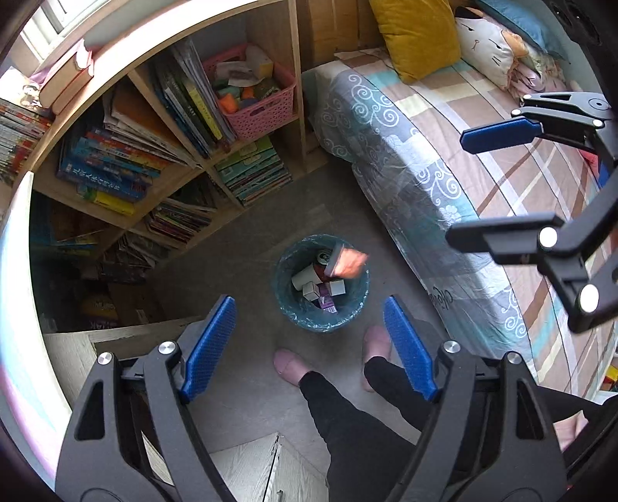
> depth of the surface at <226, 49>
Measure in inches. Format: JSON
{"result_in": 18.7}
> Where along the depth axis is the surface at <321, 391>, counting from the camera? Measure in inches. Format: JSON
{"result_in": 23.1}
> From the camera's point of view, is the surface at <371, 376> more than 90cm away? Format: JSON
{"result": false}
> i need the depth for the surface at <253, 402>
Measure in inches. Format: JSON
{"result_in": 29.7}
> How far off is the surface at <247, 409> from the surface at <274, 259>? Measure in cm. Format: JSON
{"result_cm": 62.0}
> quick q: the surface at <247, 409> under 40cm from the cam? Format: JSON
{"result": false}
